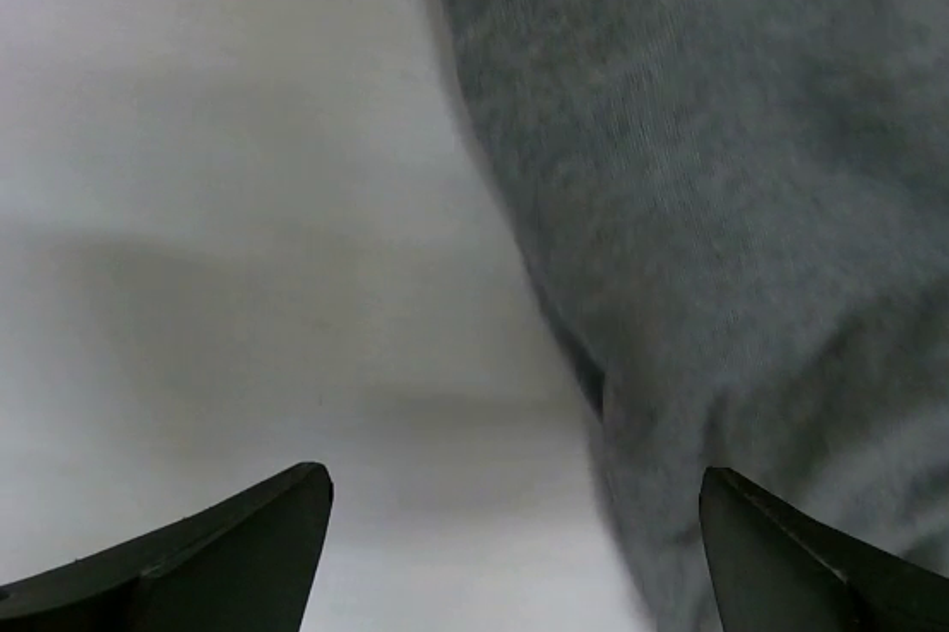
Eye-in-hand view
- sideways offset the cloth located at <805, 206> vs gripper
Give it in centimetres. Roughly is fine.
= 7 right
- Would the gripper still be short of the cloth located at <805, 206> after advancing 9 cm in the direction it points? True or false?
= false
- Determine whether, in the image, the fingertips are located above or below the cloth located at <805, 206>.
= below
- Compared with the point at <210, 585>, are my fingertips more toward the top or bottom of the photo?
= top
